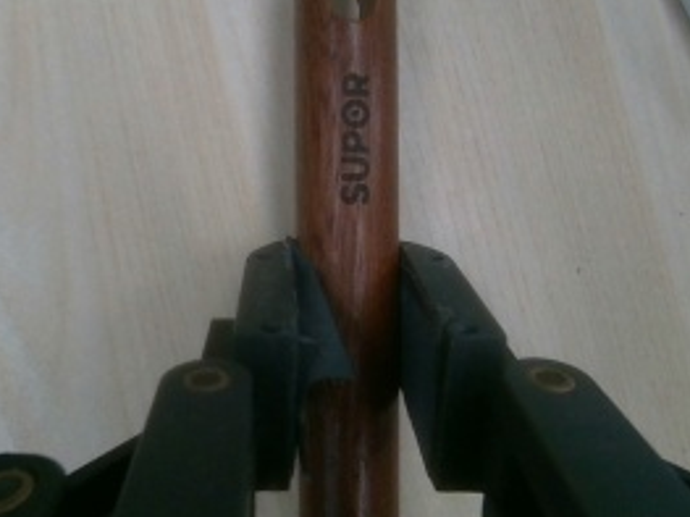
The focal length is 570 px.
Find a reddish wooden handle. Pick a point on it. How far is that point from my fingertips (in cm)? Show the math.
Where the fingertips would meet: at (335, 282), depth ≈ 11.2 cm
Reddish wooden handle: at (347, 182), depth ≈ 8.7 cm
Ahead = object depth - fingertip depth = 8.7 - 11.2 = -2.5 cm
Right of the fingertips ≈ 0.0 cm
Down from the fingertips ≈ -1.7 cm
Total distance = √(ahead² + right² + down²) = √((-2.5)² + 0.0² + (-1.7)²) = 3.0 cm
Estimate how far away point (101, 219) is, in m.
0.116
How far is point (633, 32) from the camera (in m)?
0.123
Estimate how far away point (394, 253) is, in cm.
9.0
